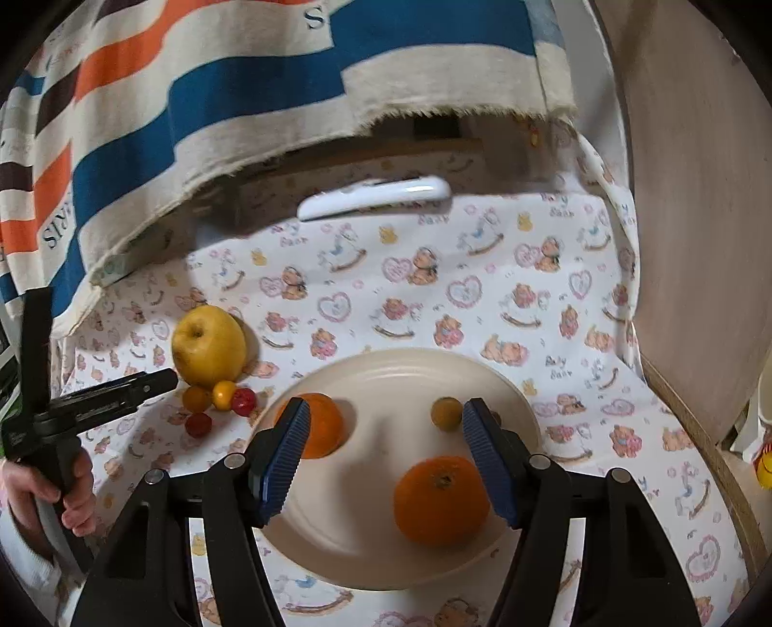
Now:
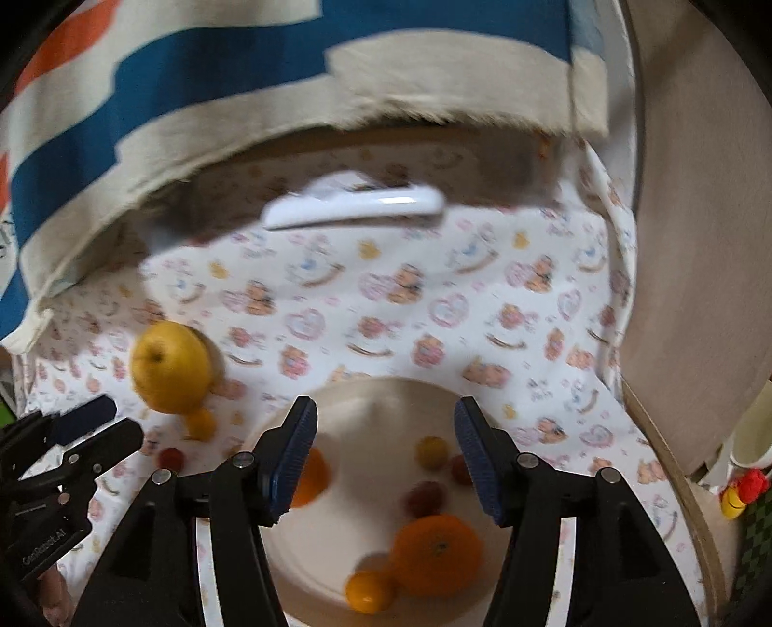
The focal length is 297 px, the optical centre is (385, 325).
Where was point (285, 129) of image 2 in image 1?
[314, 140]
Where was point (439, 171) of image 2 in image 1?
[452, 174]
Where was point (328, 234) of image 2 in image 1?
[353, 222]
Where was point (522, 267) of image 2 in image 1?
[529, 249]
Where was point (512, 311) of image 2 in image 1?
[525, 291]
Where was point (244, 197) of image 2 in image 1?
[281, 204]
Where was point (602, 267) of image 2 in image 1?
[607, 245]
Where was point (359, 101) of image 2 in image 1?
[368, 108]
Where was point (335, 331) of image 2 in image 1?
[361, 313]
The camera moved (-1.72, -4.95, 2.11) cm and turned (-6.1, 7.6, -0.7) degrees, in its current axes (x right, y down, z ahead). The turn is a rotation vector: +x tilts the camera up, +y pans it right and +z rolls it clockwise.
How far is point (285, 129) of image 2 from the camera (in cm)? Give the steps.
Same point in image 1: (314, 140)
Lens distortion: too large to triangulate
Depth by eye ~ 20.2 cm
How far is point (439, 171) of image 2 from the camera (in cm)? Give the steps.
Same point in image 1: (452, 174)
Lens distortion: too large to triangulate
Depth by eye ~ 29.3 cm
